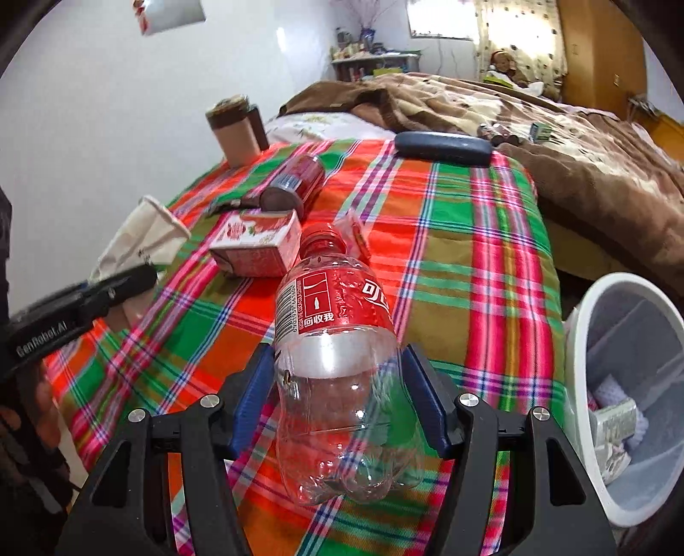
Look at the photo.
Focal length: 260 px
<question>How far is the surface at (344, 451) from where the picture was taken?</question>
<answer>78 mm</answer>
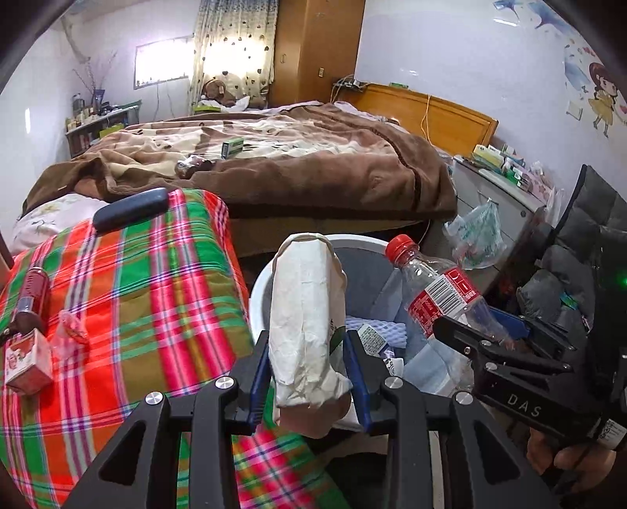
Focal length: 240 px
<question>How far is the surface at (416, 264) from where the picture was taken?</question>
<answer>190 mm</answer>
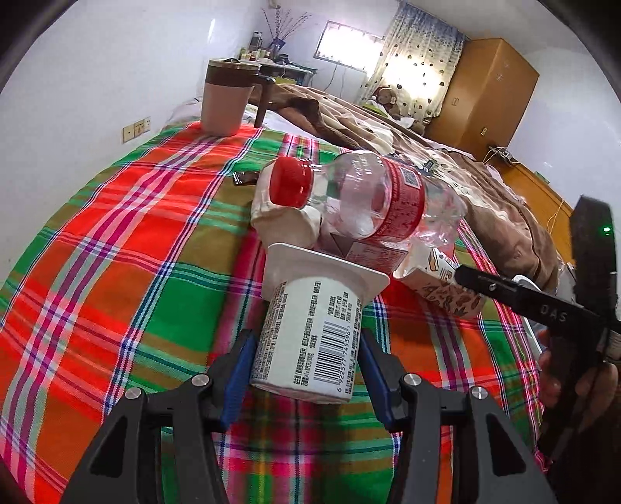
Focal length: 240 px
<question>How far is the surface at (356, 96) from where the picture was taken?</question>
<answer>2029 mm</answer>
